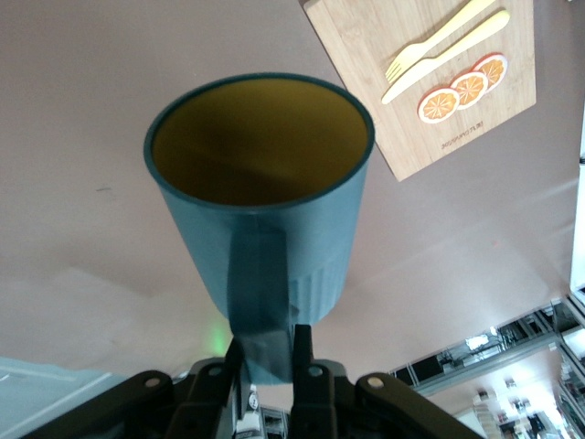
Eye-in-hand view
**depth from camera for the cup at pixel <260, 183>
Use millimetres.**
About 179 millimetres.

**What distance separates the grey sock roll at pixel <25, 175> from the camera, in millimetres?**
This photo doesn't show any grey sock roll.

